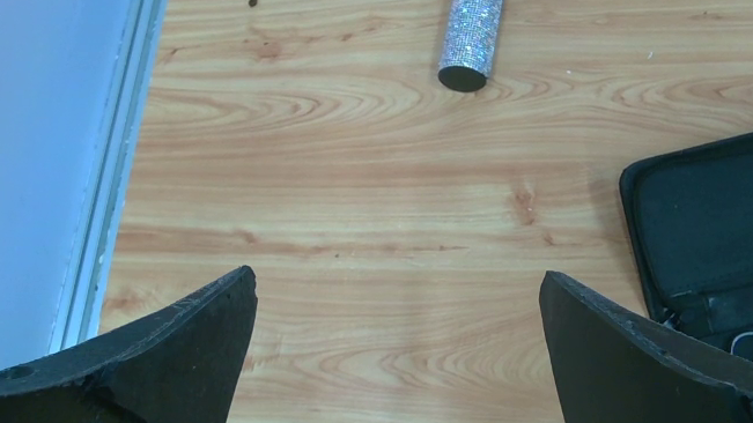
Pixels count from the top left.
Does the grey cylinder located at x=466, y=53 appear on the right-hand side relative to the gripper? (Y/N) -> Y.
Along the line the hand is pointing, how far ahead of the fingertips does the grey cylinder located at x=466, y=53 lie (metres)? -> 0.250 metres.
